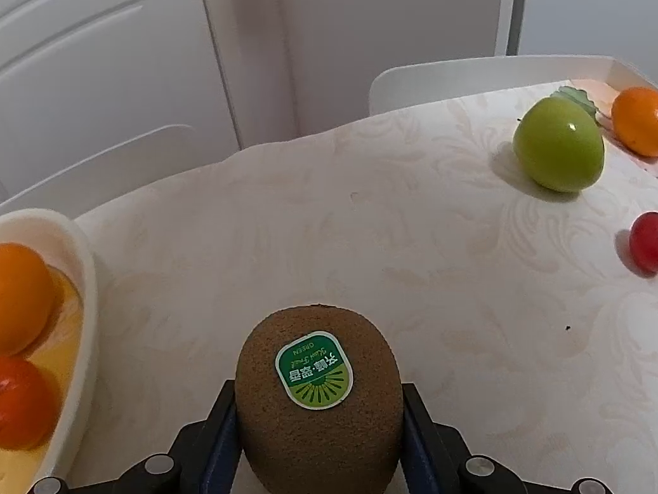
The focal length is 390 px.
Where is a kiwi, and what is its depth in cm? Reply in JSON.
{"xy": [329, 460], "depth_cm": 8.7}
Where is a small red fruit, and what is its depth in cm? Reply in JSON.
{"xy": [653, 234], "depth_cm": 14.0}
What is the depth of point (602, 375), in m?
0.127
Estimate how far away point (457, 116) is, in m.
0.231
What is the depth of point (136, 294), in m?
0.168
